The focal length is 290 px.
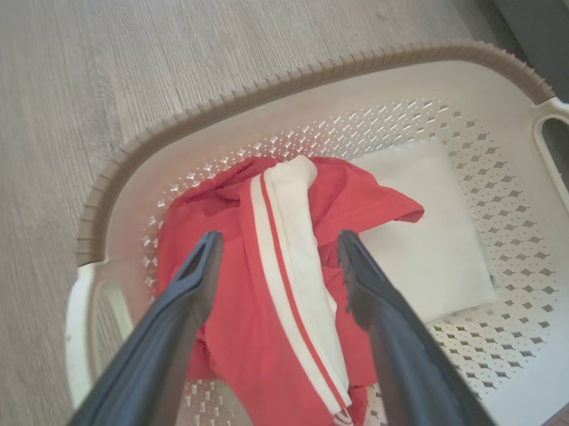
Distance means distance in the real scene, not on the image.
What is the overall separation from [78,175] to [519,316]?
41.6cm

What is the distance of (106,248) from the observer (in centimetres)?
14.2

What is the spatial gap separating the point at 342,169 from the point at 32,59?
35.6cm

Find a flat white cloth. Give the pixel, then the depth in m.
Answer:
[431,236], 0.265 m

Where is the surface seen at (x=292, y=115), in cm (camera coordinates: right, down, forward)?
(0.5, -6.2, 17.9)

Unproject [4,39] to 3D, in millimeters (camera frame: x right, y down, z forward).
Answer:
(-312, -193, 301)

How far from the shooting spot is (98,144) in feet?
0.967

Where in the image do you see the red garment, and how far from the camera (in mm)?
(291, 236), 177 mm

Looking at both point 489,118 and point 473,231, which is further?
point 473,231

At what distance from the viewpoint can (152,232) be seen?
0.585ft

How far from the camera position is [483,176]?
0.765 feet

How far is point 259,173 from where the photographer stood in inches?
8.12

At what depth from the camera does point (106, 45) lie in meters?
0.311

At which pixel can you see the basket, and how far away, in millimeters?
(324,68), 156 millimeters

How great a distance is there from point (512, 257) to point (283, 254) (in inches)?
7.75

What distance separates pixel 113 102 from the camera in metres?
0.302

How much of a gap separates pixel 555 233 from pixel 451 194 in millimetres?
81

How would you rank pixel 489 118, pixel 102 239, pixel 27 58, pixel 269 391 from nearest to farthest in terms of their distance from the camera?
pixel 102 239 → pixel 269 391 → pixel 489 118 → pixel 27 58

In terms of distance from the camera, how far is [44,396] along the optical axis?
10.12 inches

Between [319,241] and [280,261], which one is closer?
[280,261]
